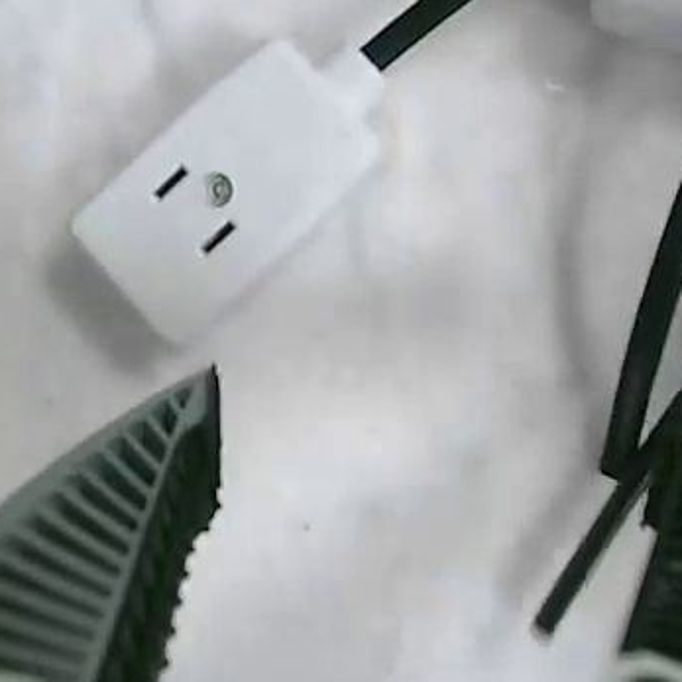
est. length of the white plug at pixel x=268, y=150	0.05 meters
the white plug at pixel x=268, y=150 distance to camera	0.13 meters
